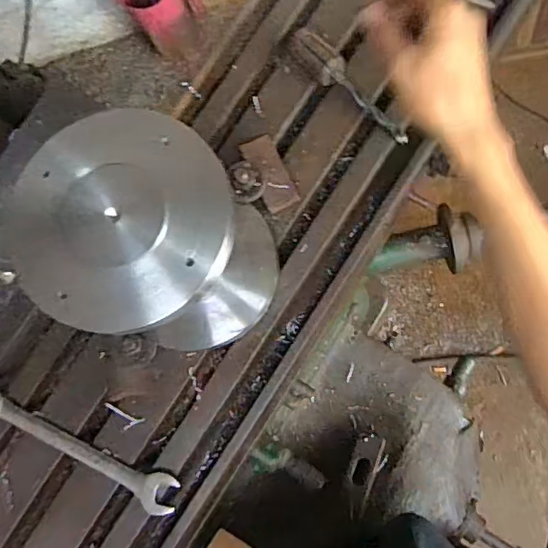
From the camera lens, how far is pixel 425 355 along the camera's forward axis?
139.5 cm

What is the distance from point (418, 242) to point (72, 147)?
37.0 cm

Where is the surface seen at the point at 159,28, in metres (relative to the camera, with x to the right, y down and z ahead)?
(-0.277, -0.634, 1.529)

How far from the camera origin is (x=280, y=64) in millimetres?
597

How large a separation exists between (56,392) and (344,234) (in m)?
0.334

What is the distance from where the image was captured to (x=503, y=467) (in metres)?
1.285

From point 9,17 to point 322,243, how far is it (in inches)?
54.32

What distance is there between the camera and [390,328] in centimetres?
138.5

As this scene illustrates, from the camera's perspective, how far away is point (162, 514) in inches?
19.94

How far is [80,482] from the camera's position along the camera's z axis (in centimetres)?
55.1

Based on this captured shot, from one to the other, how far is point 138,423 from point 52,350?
123mm

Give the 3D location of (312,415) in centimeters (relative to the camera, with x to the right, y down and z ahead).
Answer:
(5.4, 18.1, 66.6)

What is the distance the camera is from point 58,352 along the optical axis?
1.923 feet

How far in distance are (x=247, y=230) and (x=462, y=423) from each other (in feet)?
1.226

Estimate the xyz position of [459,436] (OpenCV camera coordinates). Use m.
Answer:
(0.240, 0.210, 0.648)

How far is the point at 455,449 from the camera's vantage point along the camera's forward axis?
64.3cm

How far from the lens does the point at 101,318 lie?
0.409m
